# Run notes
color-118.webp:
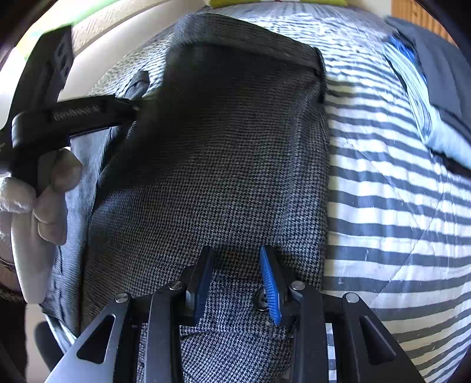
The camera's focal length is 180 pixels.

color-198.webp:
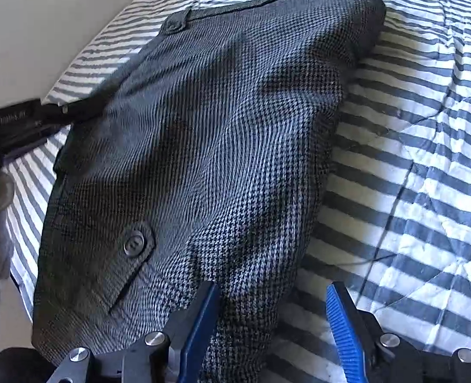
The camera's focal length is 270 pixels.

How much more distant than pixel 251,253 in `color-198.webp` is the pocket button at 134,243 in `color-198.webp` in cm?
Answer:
6.7 centimeters.
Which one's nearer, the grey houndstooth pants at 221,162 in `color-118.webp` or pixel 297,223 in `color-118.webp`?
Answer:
Pixel 297,223 in `color-118.webp`.
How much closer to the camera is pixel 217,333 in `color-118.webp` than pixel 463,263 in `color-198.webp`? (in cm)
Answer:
2.0 centimeters.
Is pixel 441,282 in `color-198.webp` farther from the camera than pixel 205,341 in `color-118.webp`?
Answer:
Yes.
